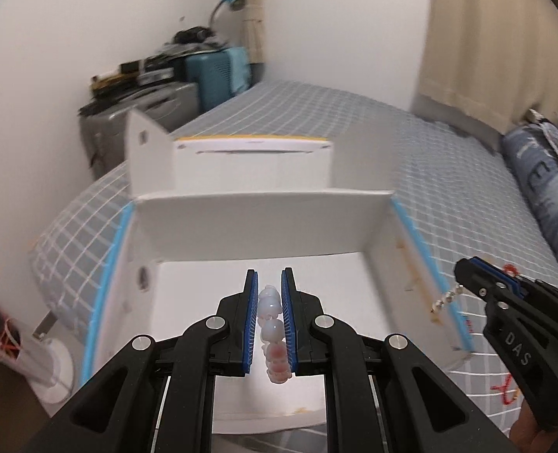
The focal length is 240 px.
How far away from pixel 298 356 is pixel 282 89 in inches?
48.54

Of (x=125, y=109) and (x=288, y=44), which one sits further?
(x=288, y=44)

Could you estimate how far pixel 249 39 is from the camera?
3.037ft

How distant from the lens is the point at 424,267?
0.232m

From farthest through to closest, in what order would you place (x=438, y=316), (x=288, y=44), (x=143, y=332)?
(x=288, y=44)
(x=143, y=332)
(x=438, y=316)

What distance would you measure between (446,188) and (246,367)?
78.7cm

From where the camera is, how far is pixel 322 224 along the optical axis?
12.48 inches

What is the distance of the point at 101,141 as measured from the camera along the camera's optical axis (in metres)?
0.567

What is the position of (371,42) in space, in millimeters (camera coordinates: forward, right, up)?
(857, 474, 904)

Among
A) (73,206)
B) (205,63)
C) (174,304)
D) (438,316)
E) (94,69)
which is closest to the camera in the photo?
(438,316)

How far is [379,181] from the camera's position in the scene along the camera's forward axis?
0.331 meters

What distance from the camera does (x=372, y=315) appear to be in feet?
0.980

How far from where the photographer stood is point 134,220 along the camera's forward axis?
0.239 metres

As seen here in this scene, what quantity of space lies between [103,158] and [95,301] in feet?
1.908

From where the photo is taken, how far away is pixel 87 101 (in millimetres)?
570

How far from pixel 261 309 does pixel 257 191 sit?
6.94 inches

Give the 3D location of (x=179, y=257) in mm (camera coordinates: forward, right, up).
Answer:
(323, -143, -45)

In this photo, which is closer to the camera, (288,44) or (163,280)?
(163,280)

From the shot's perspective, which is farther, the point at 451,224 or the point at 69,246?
the point at 451,224

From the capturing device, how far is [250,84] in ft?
3.885

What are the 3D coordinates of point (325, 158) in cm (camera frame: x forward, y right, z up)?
(50.8, 10.3, 15.0)

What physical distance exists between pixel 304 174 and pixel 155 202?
333 millimetres

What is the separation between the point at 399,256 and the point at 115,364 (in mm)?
312
